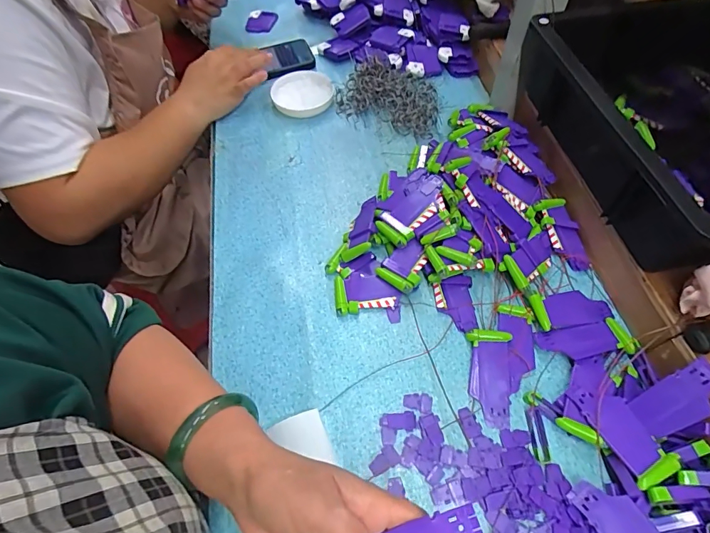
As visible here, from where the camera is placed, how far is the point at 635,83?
1.601ft

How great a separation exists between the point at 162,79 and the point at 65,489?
1.990 ft

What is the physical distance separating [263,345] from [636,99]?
0.526 m

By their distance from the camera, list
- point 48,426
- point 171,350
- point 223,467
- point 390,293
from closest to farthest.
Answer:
point 48,426
point 223,467
point 171,350
point 390,293

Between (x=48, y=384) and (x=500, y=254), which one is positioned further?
(x=500, y=254)

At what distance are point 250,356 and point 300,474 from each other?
187 mm

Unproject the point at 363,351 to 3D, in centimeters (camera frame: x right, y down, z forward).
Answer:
(1.0, 8.6, 40.5)

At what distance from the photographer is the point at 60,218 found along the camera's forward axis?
48.9cm

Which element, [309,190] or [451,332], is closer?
[451,332]

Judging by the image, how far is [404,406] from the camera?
0.374 meters

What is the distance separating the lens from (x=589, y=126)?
390 millimetres

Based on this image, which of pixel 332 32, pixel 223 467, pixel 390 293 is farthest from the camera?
pixel 332 32

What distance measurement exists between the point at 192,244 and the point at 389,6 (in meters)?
0.528

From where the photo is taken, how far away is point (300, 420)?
0.364m

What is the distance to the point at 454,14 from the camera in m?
0.622

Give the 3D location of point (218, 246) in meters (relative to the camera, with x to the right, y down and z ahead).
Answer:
(-0.160, -0.024, 0.485)

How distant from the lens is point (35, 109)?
1.490 feet

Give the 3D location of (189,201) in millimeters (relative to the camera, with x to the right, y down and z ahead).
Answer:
(-280, -111, 697)

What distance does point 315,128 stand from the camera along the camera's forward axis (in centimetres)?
59.1

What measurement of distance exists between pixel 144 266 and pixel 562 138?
66.8 cm

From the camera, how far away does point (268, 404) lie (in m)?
0.385

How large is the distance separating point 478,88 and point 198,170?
0.494 metres

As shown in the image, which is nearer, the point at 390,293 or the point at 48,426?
the point at 48,426
